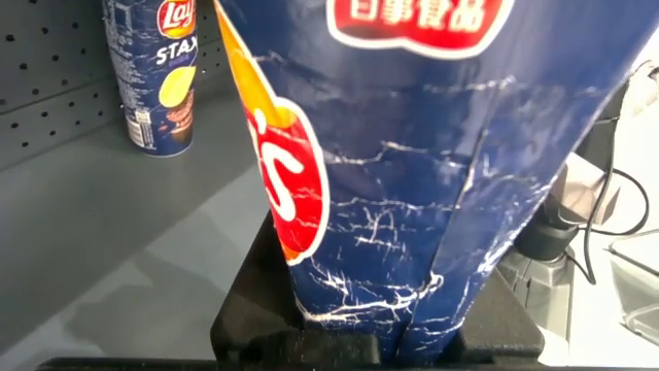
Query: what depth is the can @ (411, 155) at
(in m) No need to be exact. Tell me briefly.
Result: 0.04 m from the camera.
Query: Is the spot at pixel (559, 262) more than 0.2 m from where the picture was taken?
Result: Yes
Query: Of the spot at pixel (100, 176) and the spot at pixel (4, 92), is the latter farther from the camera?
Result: No
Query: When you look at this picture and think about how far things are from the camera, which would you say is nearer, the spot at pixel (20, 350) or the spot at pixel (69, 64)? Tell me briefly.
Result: The spot at pixel (20, 350) is nearer the lens.
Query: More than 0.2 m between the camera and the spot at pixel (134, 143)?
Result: Yes
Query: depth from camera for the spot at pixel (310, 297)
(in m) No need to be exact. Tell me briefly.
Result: Approximately 0.07 m.
